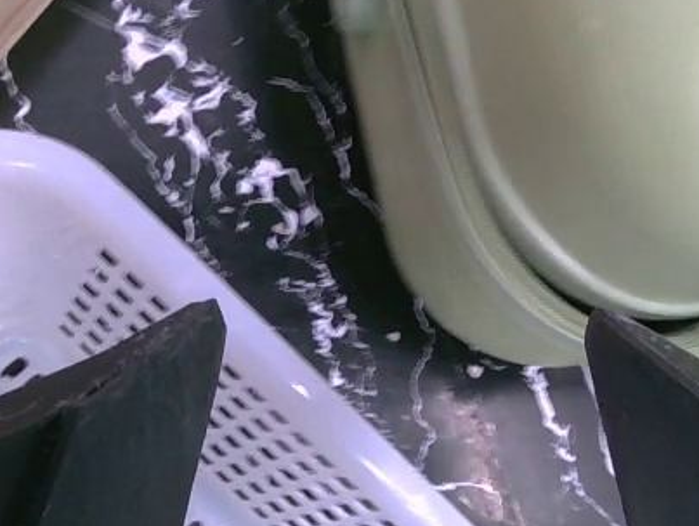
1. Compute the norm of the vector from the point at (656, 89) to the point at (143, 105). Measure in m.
Estimated: 0.237 m.
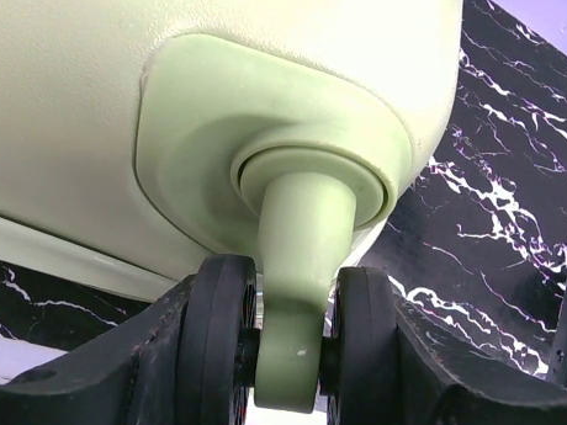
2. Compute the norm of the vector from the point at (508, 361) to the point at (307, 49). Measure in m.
Estimated: 0.366 m.
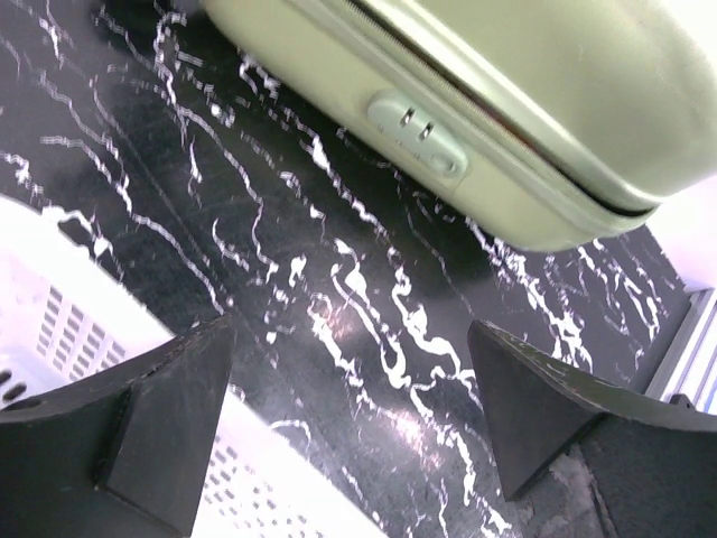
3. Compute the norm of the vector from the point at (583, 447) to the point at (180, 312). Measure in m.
Estimated: 0.246 m.
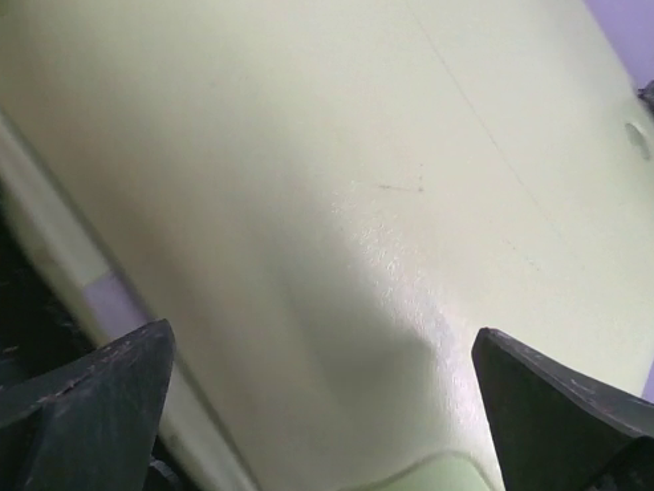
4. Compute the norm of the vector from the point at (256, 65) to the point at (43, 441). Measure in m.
Estimated: 0.126 m.
